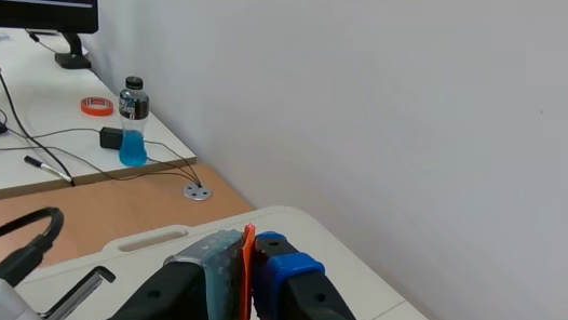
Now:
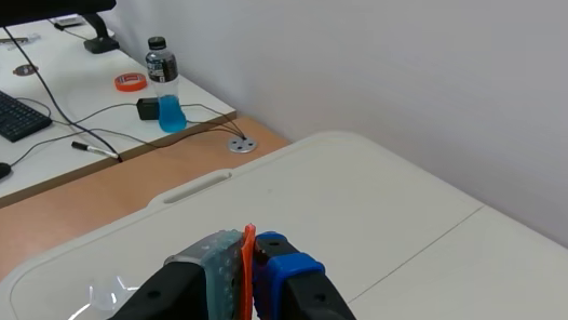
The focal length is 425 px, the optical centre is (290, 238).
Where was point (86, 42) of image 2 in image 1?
[57, 55]
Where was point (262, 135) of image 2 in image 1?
[217, 186]
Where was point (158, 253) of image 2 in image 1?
[106, 300]
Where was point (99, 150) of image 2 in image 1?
[53, 170]
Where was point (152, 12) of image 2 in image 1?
[133, 46]
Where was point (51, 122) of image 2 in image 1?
[6, 130]
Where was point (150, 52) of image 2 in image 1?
[125, 89]
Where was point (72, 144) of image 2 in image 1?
[25, 158]
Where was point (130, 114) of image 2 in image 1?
[91, 139]
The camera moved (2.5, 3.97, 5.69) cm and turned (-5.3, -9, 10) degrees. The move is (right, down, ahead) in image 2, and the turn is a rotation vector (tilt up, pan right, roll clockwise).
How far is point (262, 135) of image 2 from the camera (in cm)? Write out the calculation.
In image 1: (217, 186)
Lens distortion: small
Corrected for the turn = (217, 186) rotated by (5.3, 9, -10) degrees = (272, 155)
Disparity in y = 155 - 135 = 20 px
Pixels from centre = 155 - 238 = -83 px
Depth = (focal length * move down - pixels from centre * move ahead) / disparity = (425 * 3.97 - (-83) * 5.69) / 20 = (1687.25 - (-472.27)) / 20 = 2159.52 / 20 = 108.0 cm
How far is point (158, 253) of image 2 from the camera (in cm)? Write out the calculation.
In image 1: (106, 300)
Lens distortion: small
Corrected for the turn = (106, 300) rotated by (5.3, 9, -10) degrees = (191, 282)
Disparity in x = 191 - 158 = 33 px
Pixels from centre = 191 - 290 = -99 px
Depth = (focal length * move right - pixels from centre * move ahead) / disparity = (425 * 2.5 - (-99) * 5.69) / 33 = (1062.5 - (-563.31)) / 33 = 1625.81 / 33 = 49.3 cm
